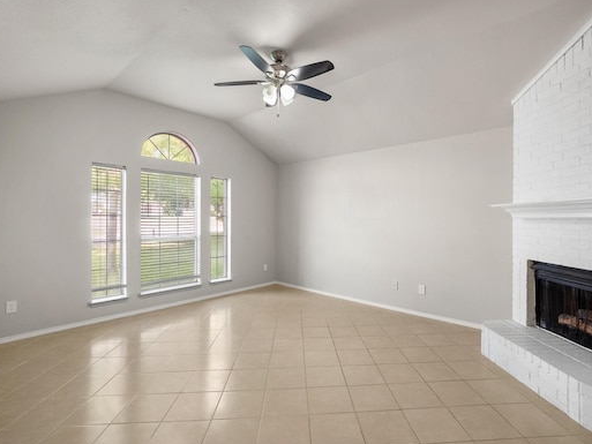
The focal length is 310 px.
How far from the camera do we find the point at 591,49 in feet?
7.31

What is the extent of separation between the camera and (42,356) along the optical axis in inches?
129

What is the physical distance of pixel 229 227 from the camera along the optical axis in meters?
5.95

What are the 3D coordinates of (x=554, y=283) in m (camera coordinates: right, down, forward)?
(2.44, 0.58, 2.76)

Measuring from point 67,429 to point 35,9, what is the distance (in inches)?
108

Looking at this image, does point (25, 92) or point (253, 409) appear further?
point (25, 92)

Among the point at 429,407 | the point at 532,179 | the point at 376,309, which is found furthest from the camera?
the point at 376,309

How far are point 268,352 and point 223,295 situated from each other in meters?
2.61

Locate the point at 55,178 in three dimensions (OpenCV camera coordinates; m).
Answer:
(-2.90, -0.53, 4.00)

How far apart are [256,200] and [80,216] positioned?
9.80 feet

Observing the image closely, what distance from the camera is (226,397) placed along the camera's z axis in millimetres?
2459

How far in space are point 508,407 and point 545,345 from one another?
2.48 ft

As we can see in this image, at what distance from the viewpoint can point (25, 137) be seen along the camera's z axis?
150 inches

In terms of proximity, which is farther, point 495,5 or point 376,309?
point 376,309

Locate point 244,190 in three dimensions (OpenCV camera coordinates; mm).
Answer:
(-984, -605, 6156)

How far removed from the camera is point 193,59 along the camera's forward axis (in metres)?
3.44

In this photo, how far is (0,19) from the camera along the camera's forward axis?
2162 millimetres

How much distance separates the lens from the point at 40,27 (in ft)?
7.80

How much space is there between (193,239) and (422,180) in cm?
386

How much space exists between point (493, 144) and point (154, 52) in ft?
13.2

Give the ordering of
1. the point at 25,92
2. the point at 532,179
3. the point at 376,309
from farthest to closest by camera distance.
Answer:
the point at 376,309
the point at 25,92
the point at 532,179

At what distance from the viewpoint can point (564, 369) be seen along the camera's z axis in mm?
2112
